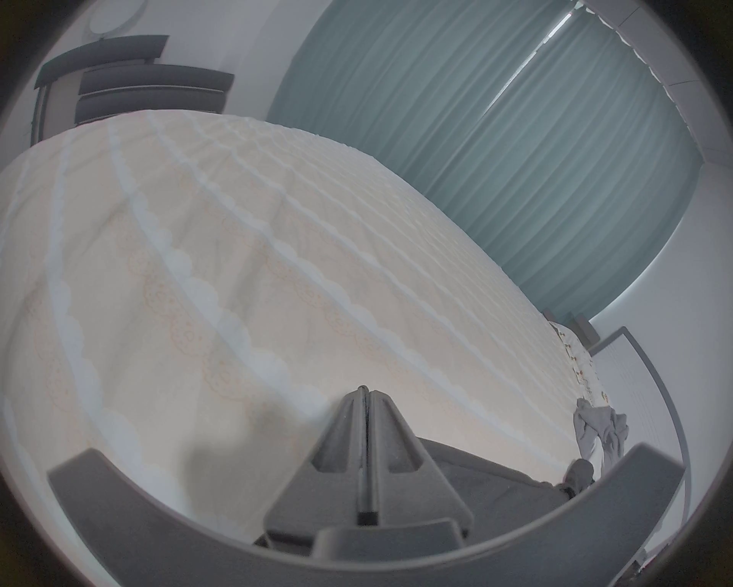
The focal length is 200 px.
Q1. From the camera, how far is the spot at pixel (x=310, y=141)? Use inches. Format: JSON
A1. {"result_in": 18.6}

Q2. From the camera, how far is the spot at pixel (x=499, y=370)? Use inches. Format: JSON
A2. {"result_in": 8.8}

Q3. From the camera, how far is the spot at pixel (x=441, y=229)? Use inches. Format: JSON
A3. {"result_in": 22.3}

